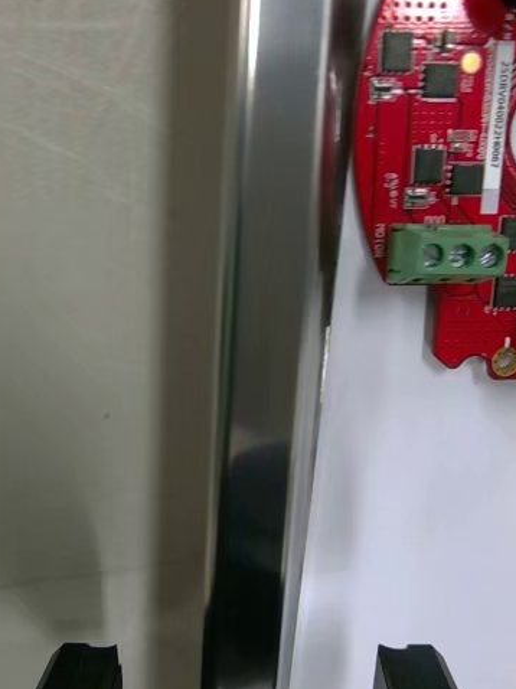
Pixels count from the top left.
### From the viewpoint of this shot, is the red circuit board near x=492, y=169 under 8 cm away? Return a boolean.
False

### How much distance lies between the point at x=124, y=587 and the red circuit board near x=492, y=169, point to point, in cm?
Around 10.4 cm

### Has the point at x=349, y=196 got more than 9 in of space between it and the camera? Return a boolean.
False

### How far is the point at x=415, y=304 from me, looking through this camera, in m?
Around 0.113 m

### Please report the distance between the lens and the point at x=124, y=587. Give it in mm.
Around 107 mm

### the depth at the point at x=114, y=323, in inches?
Around 3.8 in

